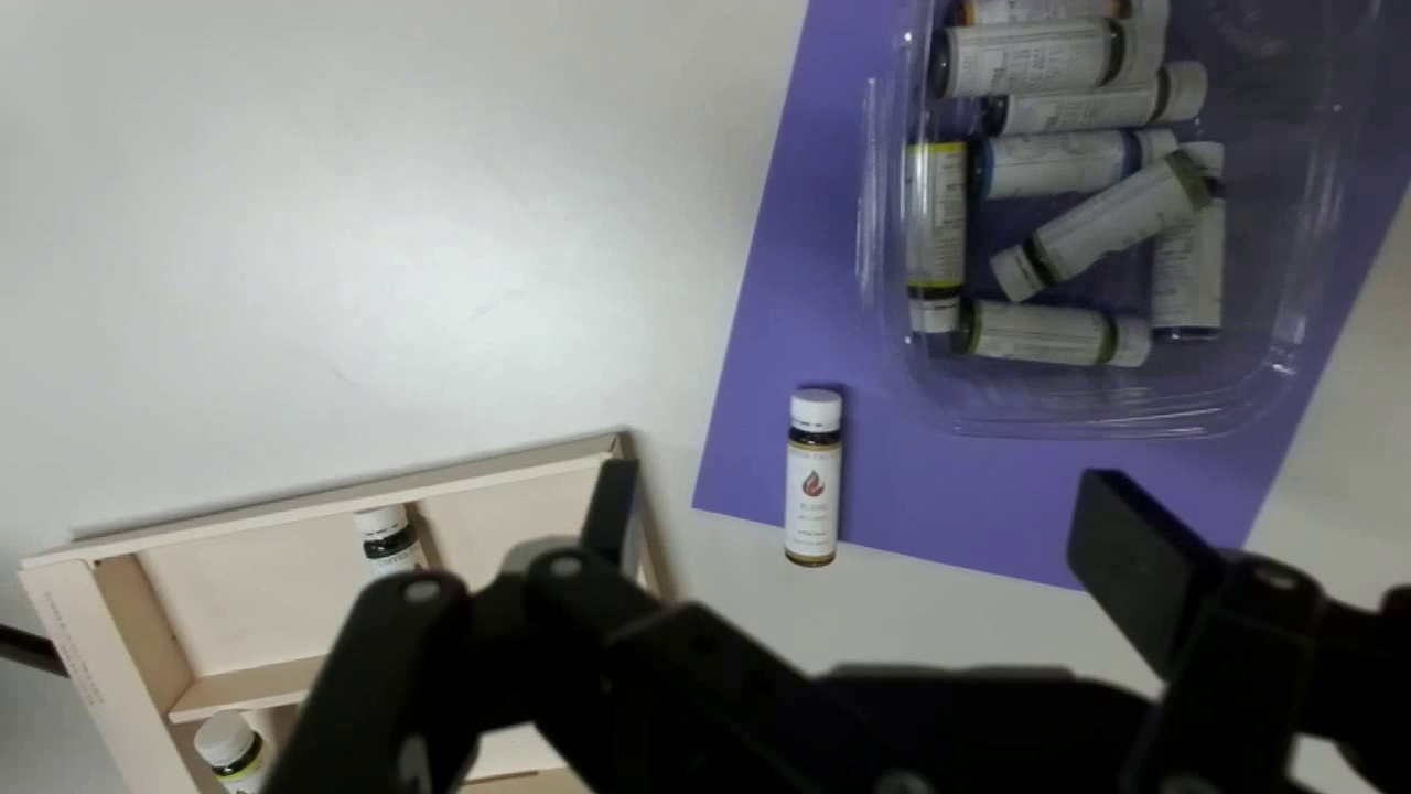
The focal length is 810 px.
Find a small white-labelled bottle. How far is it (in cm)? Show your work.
Position in the image: (816, 406)
Edge pixels: (808, 566), (818, 390)
Apparent span = √((818 - 808)² + (566 - 390)²) = 176 px
True span ≈ 8.0 cm
Depth = focal length × true span / apparent span = 810 × 8.0 / 176 = 36.8 cm
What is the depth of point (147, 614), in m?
0.40
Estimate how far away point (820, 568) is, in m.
0.40
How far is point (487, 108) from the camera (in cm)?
33.6
